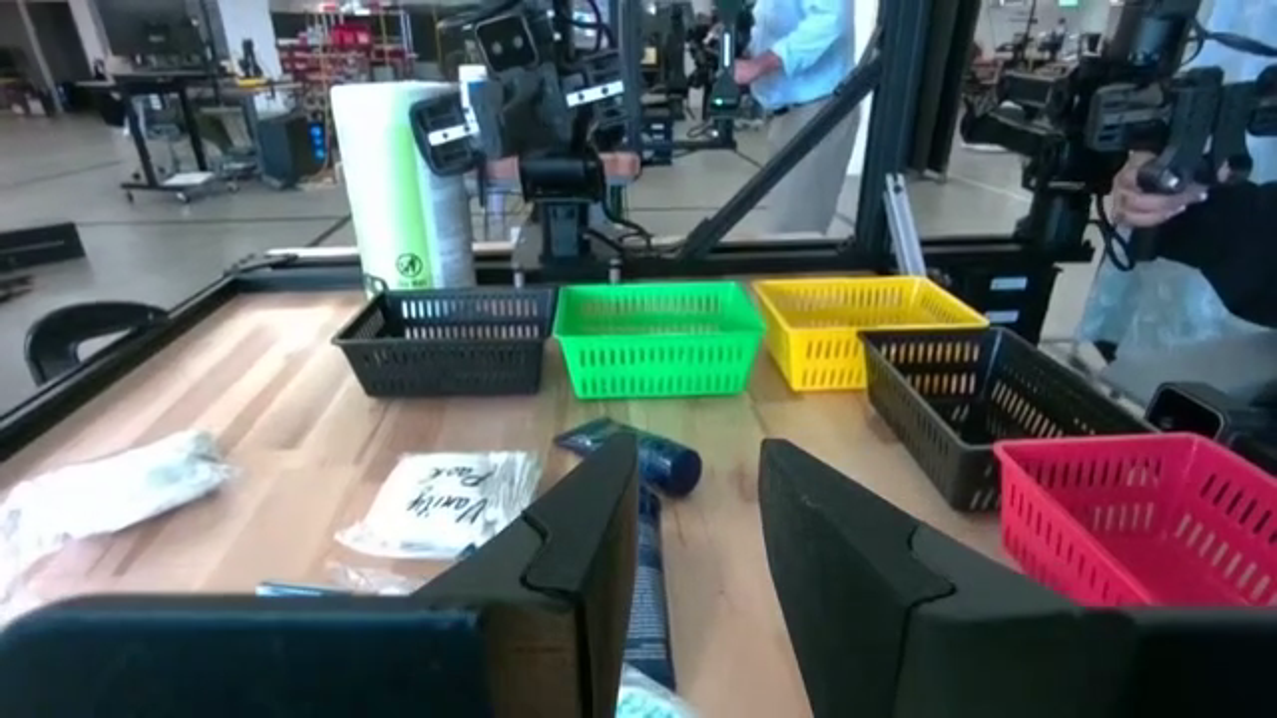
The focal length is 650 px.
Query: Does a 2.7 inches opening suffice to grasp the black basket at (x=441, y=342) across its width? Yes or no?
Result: No
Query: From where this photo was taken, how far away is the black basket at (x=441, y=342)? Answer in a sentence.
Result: Looking through the camera, the black basket at (x=441, y=342) is about 18.2 inches away.
